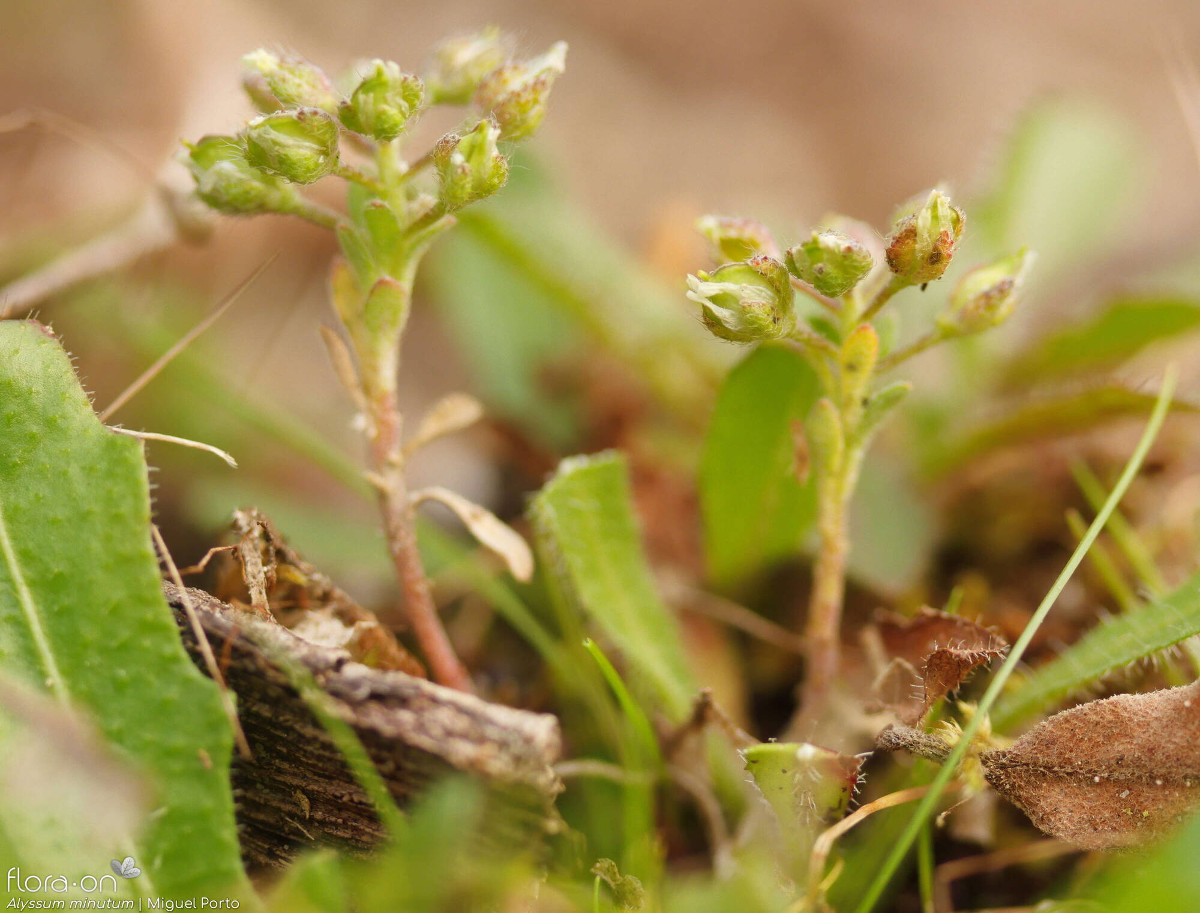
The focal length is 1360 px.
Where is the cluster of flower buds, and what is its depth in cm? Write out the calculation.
Location: (373, 118)
Endpoints: (182, 158), (560, 72)
Apparent size = √((560 − 182)² + (158 − 72)²) = 388 px
Actual size ≈ 1.1 cm
Depth = focal length × actual size ÷ apparent size = 1360 × 1.1 ÷ 388 = 3.9 cm
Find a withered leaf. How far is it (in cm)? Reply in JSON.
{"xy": [929, 658], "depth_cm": 3.8}
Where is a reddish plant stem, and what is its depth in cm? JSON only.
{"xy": [408, 543], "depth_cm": 4.3}
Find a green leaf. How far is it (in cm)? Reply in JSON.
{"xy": [612, 573], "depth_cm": 4.7}
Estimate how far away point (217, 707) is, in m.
0.035
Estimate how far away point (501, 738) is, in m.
0.033
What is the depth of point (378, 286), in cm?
4.0
